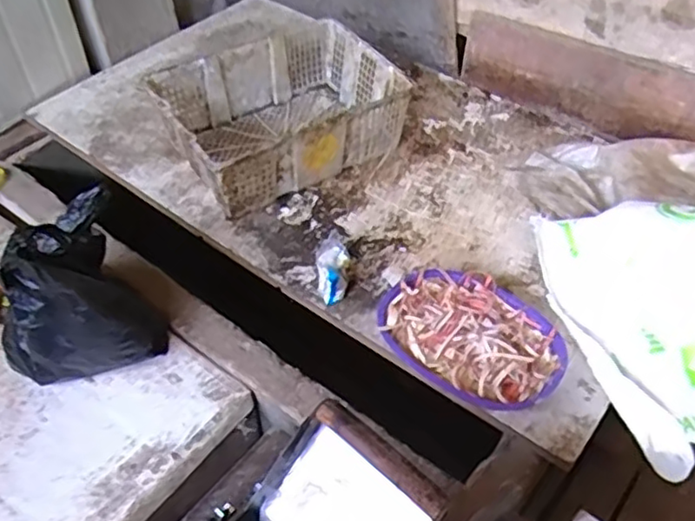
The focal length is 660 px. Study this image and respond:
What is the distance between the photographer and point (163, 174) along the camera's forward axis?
57.05 inches

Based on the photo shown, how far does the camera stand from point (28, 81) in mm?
1552

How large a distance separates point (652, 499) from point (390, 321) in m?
0.555

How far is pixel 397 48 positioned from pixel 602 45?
55.9cm

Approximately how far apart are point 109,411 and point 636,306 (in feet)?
2.841

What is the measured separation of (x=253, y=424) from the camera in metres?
1.108

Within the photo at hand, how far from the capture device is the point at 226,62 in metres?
1.480

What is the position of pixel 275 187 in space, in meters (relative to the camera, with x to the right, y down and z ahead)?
(-0.146, -0.149, 1.350)

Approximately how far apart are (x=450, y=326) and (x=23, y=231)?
2.102 ft

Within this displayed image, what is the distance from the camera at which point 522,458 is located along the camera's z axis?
98.7cm

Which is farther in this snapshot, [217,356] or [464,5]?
[464,5]

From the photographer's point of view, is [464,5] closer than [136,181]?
No

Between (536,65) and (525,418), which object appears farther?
(536,65)

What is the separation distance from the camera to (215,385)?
1.105 meters

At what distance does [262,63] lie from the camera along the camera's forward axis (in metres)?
1.541

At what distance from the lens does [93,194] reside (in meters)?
1.069

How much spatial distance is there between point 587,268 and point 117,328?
2.491 ft

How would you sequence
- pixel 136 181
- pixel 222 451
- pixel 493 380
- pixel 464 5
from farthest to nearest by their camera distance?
pixel 464 5 → pixel 136 181 → pixel 222 451 → pixel 493 380

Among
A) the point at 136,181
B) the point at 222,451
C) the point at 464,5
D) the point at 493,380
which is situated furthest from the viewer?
the point at 464,5

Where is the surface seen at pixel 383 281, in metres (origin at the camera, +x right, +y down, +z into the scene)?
(0.068, 0.040, 1.229)

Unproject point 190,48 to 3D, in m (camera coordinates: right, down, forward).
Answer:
(-0.430, -0.582, 1.835)

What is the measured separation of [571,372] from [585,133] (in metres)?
0.694

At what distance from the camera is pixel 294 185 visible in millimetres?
1383
